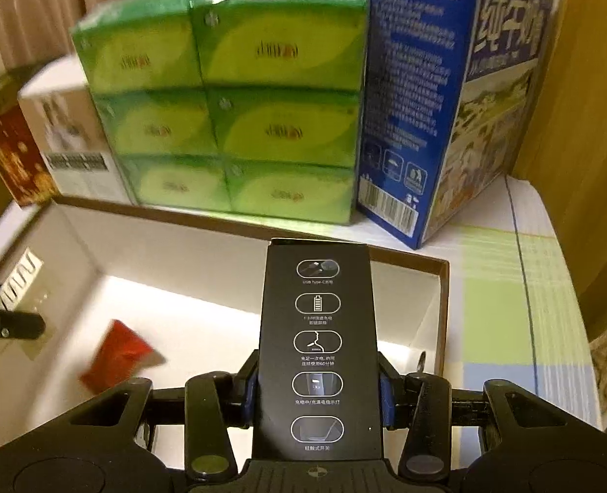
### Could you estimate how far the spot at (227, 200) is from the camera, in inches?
15 in

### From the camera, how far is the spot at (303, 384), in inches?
4 in

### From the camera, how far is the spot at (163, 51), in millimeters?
263 mm

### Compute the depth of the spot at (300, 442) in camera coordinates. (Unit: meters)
0.09 m

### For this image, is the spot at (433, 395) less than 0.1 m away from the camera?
Yes

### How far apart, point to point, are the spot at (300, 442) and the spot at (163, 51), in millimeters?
305 mm

